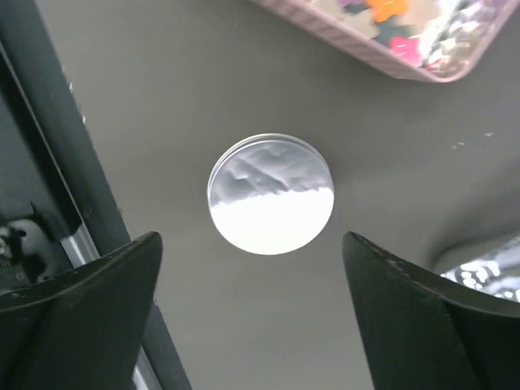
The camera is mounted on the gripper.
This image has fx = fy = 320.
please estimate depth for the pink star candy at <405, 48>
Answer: The pink star candy at <405, 48> sits about 181 mm away.
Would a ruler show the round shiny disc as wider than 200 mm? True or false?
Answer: false
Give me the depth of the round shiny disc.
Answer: The camera is 214 mm from the round shiny disc.
